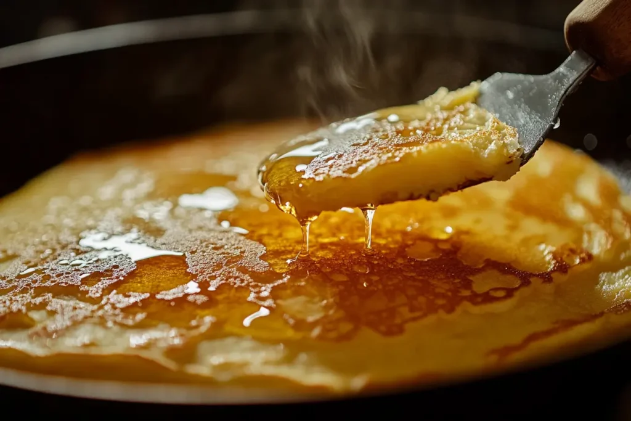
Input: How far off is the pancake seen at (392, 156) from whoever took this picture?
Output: The estimated depth of the pancake seen at (392, 156) from the camera is 12.5 inches.
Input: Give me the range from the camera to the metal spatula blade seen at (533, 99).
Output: Seen from the camera, the metal spatula blade seen at (533, 99) lies at a depth of 13.6 inches.
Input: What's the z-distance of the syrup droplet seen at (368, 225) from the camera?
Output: Seen from the camera, the syrup droplet seen at (368, 225) lies at a depth of 13.1 inches.
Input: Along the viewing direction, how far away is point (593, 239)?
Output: Point (593, 239) lies at roughly 13.8 inches from the camera.
